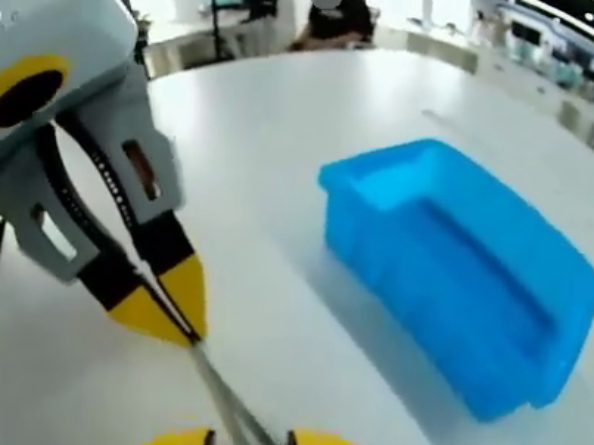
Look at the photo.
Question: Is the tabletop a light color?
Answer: Yes, it's whitish.

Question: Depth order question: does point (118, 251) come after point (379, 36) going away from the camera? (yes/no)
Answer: No

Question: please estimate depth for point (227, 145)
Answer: Approximately 12.4 in

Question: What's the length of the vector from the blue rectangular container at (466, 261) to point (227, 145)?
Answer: Approximately 9.9 in

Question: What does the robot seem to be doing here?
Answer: A gripper seems to be holding a thin, pale object above a table near a bin.

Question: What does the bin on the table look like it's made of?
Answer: Plastic, by the look of it.

